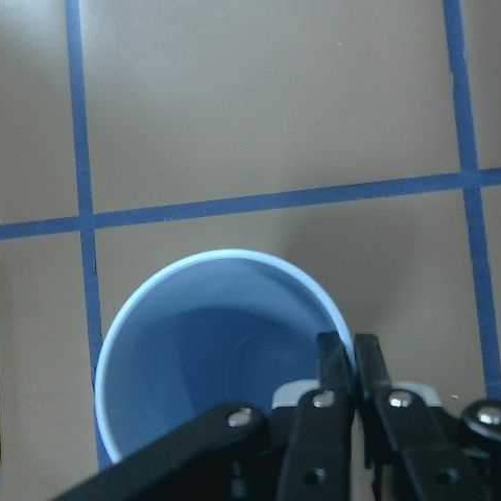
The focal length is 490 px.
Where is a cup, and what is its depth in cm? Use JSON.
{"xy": [217, 354], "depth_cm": 22.5}
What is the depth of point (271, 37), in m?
0.279
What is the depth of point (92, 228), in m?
0.291
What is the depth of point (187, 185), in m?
0.284
